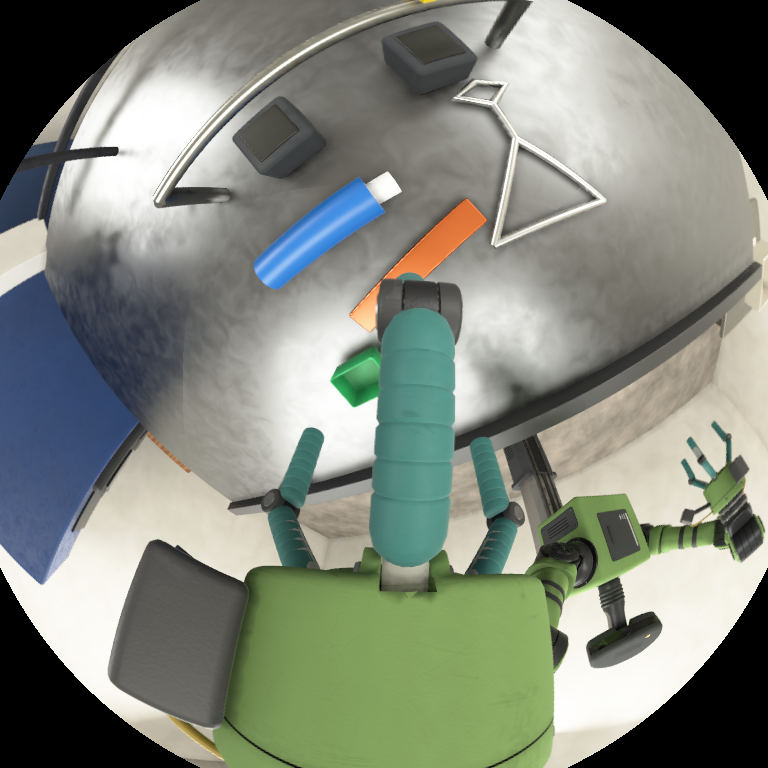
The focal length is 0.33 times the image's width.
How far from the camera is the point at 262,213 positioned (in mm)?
338

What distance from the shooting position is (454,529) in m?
2.562

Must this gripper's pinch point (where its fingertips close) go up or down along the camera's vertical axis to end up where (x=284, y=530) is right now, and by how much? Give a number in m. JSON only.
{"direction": "down", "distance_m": 0.052}

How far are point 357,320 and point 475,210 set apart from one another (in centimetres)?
26.9

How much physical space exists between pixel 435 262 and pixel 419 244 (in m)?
0.038

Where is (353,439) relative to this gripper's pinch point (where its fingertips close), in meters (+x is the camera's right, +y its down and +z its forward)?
(-0.086, 0.132, 0.508)

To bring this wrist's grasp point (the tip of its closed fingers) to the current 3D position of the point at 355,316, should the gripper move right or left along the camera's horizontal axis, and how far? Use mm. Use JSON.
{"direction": "left", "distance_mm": 58}

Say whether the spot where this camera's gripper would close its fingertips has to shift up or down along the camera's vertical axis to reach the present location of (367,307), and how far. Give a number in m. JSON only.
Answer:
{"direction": "up", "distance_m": 0.138}

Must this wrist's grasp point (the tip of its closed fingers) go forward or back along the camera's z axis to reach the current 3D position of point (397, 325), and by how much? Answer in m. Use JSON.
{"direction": "back", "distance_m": 0.087}

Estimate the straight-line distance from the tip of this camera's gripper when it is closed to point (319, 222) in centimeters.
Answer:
30.0

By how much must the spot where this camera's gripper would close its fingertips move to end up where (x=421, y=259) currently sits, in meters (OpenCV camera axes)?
(0.050, -0.203, 0.234)

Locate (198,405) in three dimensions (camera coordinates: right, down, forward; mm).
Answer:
(-551, 64, 622)

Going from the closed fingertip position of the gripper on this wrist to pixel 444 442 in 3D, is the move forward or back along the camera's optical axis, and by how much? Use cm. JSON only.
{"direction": "back", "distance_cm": 9.2}

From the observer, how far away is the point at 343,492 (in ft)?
2.363

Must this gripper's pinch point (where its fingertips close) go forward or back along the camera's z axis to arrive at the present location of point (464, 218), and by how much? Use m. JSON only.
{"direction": "forward", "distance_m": 0.188}

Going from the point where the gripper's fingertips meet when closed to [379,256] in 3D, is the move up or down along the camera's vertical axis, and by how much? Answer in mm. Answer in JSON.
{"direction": "up", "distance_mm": 216}

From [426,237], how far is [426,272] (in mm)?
57

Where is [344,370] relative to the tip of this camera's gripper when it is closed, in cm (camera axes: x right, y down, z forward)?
(-8.1, -3.4, 33.3)

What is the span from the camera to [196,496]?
2061mm

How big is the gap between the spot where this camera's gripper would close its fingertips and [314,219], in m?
0.307
